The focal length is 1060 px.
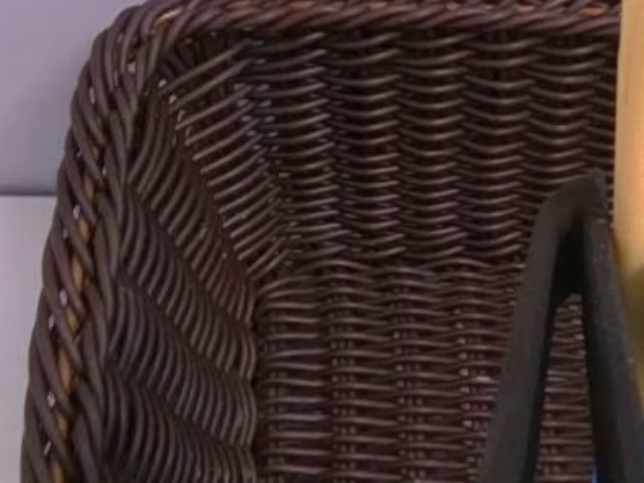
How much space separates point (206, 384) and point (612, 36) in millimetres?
149

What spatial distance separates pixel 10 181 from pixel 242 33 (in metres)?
0.13

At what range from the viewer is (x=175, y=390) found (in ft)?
0.92

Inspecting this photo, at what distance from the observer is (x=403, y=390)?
1.089 feet

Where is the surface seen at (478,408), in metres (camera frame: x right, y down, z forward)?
(0.049, 0.052, 0.324)

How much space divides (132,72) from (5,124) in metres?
0.09

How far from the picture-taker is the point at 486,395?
327 mm

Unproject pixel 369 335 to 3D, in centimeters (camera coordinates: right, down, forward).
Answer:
(1.6, 3.0, 34.3)

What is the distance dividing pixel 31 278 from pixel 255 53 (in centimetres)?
12.5

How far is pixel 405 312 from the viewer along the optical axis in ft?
1.14

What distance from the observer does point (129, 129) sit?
271 mm

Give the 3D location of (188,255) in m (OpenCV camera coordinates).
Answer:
(-0.035, 0.004, 0.301)

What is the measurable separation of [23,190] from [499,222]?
0.17 meters

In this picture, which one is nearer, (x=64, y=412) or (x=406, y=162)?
(x=64, y=412)

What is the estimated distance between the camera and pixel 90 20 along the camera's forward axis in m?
0.31

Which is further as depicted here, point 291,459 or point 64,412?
point 291,459

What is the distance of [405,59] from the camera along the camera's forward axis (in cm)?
29.7

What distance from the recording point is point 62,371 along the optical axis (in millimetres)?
238

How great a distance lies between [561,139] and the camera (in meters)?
0.32
